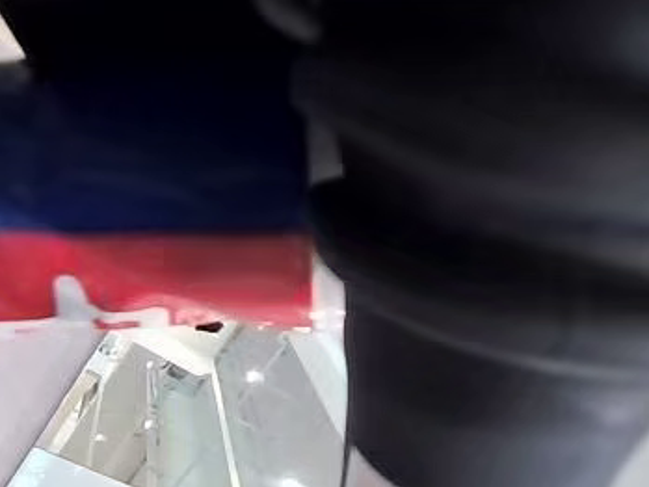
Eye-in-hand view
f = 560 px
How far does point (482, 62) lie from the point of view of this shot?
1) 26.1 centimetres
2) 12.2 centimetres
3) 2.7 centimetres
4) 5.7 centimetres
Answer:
4
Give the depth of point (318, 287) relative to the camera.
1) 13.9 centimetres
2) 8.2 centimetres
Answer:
2
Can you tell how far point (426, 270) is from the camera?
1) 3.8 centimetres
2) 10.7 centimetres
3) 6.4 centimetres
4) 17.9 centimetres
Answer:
3
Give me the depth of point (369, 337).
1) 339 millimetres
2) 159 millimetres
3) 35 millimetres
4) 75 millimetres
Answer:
4
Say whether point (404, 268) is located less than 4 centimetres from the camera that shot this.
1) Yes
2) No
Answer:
2
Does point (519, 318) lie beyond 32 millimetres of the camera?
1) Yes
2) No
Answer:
1
